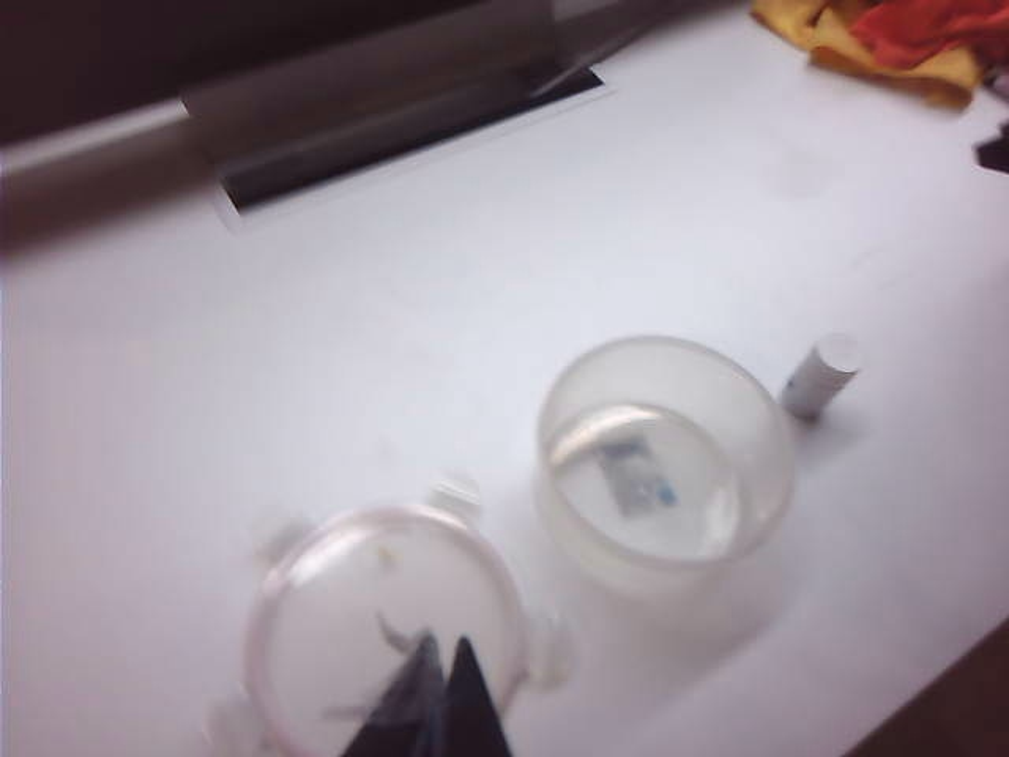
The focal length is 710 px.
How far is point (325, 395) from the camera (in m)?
0.511
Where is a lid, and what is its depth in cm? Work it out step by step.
Location: (383, 576)
Edges: (247, 660), (514, 587)
Span in pixels = sqrt((514 - 247)^2 + (660 - 587)^2) = 277 px
Real span: about 15.8 cm
Depth = focal length * real span / span in pixels = 710 * 15.8 / 277 = 40.5 cm
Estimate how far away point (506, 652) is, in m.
0.424
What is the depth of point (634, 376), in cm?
49.9
